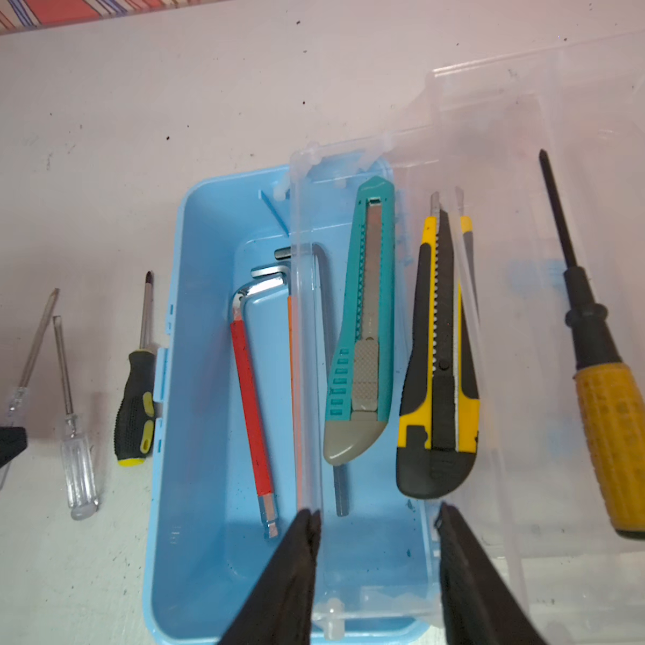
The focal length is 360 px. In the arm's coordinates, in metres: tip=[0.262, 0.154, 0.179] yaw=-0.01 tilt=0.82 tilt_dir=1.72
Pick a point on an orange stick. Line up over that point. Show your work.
Orange stick: at (292, 362)
Spot straight below the gripper: (395, 496)
Offset right in the image ≈ -0.084 m
Offset up in the image ≈ 0.081 m
Image right, in the arm's axes = (cos(yaw), sin(yaw)) = (cos(-0.01), sin(-0.01)) = (1.000, -0.010)
Image up, in the arm's axes = (-sin(yaw), cos(yaw)) = (0.010, 1.000)
Move = offset right × image right + offset up × image up = -0.084 × (1.000, -0.010) + 0.081 × (0.010, 1.000) = (-0.083, 0.082) m
Target = tip + move = (0.262, 0.154) + (-0.083, 0.082) = (0.179, 0.236) m
Distance to move = √((-0.083)² + 0.082²) = 0.117 m
Lined up before moving (within 0.02 m)? 0.117 ≥ 0.02, so no
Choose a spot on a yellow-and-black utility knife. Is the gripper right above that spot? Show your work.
Yellow-and-black utility knife: at (439, 380)
Spot straight below the gripper: (395, 496)
Offset right in the image ≈ 0.023 m
Offset up in the image ≈ 0.050 m
Image right, in the arm's axes = (cos(yaw), sin(yaw)) = (cos(-0.01), sin(-0.01)) = (1.000, -0.010)
Image up, in the arm's axes = (-sin(yaw), cos(yaw)) = (0.010, 1.000)
Move = offset right × image right + offset up × image up = 0.023 × (1.000, -0.010) + 0.050 × (0.010, 1.000) = (0.024, 0.050) m
Target = tip + move = (0.262, 0.154) + (0.024, 0.050) = (0.286, 0.204) m
Distance to move = √(0.024² + 0.050²) = 0.055 m
Lined up (within 0.02 m)? 0.055 ≥ 0.02, so no
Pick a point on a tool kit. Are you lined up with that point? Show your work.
Tool kit: at (188, 447)
Spot straight below the gripper: (395, 496)
Offset right in the image ≈ -0.136 m
Offset up in the image ≈ 0.023 m
Image right, in the arm's axes = (cos(yaw), sin(yaw)) = (cos(-0.01), sin(-0.01)) = (1.000, -0.010)
Image up, in the arm's axes = (-sin(yaw), cos(yaw)) = (0.010, 1.000)
Move = offset right × image right + offset up × image up = -0.136 × (1.000, -0.010) + 0.023 × (0.010, 1.000) = (-0.136, 0.024) m
Target = tip + move = (0.262, 0.154) + (-0.136, 0.024) = (0.126, 0.178) m
Distance to move = √((-0.136)² + 0.024²) = 0.138 m
Lined up (within 0.02 m)? 0.138 ≥ 0.02, so no
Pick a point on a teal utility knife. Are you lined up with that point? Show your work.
Teal utility knife: at (364, 335)
Spot straight below the gripper: (395, 496)
Offset right in the image ≈ -0.016 m
Offset up in the image ≈ 0.076 m
Image right, in the arm's axes = (cos(yaw), sin(yaw)) = (cos(-0.01), sin(-0.01)) = (1.000, -0.010)
Image up, in the arm's axes = (-sin(yaw), cos(yaw)) = (0.010, 1.000)
Move = offset right × image right + offset up × image up = -0.016 × (1.000, -0.010) + 0.076 × (0.010, 1.000) = (-0.015, 0.076) m
Target = tip + move = (0.262, 0.154) + (-0.015, 0.076) = (0.247, 0.230) m
Distance to move = √((-0.015)² + 0.076²) = 0.077 m
Lined up (within 0.02 m)? 0.077 ≥ 0.02, so no
